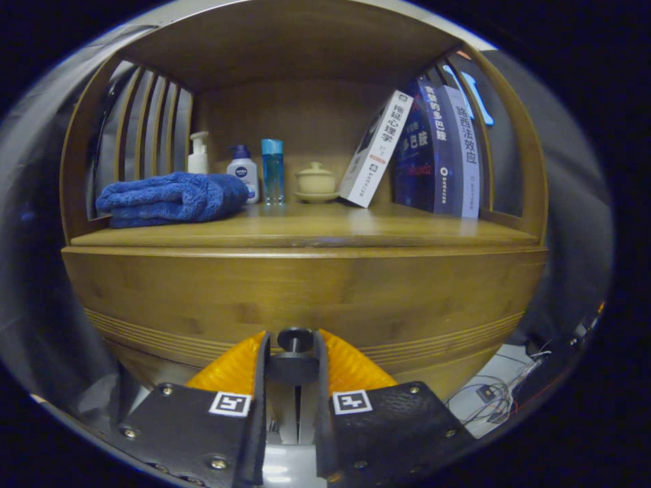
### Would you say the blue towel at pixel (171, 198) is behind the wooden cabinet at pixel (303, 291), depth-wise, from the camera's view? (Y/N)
Y.

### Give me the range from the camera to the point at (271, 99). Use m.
0.40 metres.

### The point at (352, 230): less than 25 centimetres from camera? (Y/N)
Y.

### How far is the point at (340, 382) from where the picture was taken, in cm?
8 centimetres.

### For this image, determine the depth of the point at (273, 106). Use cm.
41 centimetres.

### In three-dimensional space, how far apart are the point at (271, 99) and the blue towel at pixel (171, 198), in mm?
402 millimetres.

